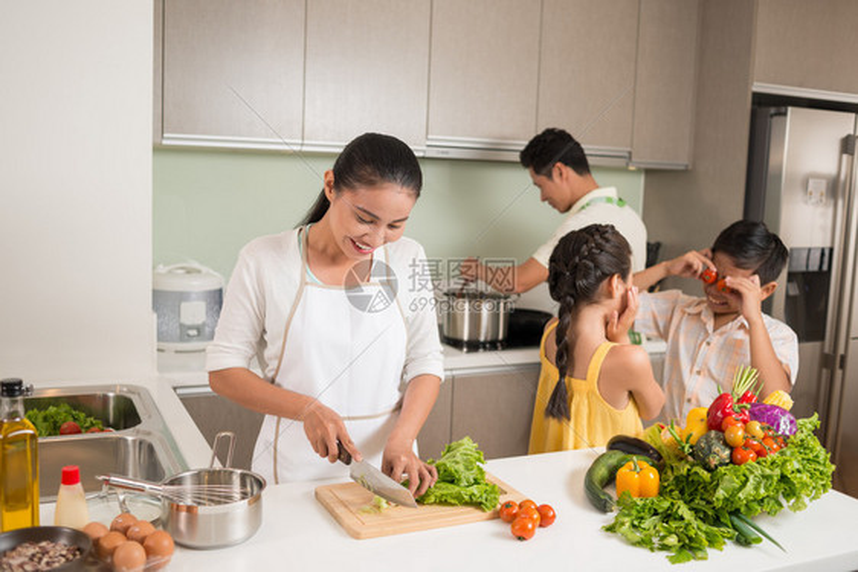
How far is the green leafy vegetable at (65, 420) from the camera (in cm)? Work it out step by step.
Opposite edges: (26, 412), (105, 429)
Physical span ~ 17.5 cm
Span in the image = sqrt((105 - 26)**2 + (429 - 412)**2) = 81 px
Focal length ~ 770 px
Distance = focal length * physical span / span in the image = 770 * 17.5 / 81 = 166.4 cm
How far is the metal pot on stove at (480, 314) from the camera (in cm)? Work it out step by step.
Opposite edges: (439, 311), (511, 311)
Physical span ~ 25.8 cm
Span in the image = 511 - 439 = 72 px
Distance = focal length * physical span / span in the image = 770 * 25.8 / 72 = 275.9 cm
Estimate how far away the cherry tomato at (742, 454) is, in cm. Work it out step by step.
Opposite edges: (731, 456), (757, 456)
Physical span ~ 4.1 cm
Span in the image = 757 - 731 = 26 px
Distance = focal length * physical span / span in the image = 770 * 4.1 / 26 = 121.4 cm
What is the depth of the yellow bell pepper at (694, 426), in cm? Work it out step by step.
Opposite edges: (703, 407), (690, 444)
Physical span ~ 6.7 cm
Span in the image = sqrt((703 - 690)**2 + (444 - 407)**2) = 39 px
Distance = focal length * physical span / span in the image = 770 * 6.7 / 39 = 132.3 cm
